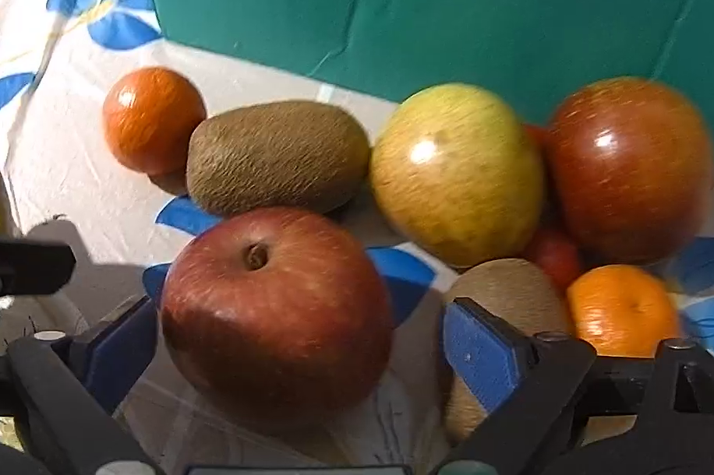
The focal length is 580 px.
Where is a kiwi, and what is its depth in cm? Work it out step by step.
Pixel: (278, 155)
Edges: (186, 160), (370, 155)
Span in the image = sqrt((370 - 186)^2 + (160 - 155)^2) = 184 px
True span ≈ 6.6 cm
Distance = focal length * true span / span in the image = 580 * 6.6 / 184 = 20.8 cm
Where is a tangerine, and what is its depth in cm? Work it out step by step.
Pixel: (153, 117)
Edges: (136, 172), (167, 68)
Span in the image = sqrt((167 - 136)^2 + (172 - 68)^2) = 109 px
True span ≈ 4.2 cm
Distance = focal length * true span / span in the image = 580 * 4.2 / 109 = 22.3 cm
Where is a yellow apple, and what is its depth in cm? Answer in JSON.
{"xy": [457, 172], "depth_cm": 17.7}
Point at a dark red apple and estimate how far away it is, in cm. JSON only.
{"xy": [628, 167], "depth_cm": 16.4}
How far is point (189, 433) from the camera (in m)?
0.174
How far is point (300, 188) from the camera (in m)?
0.200
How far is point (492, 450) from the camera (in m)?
0.061
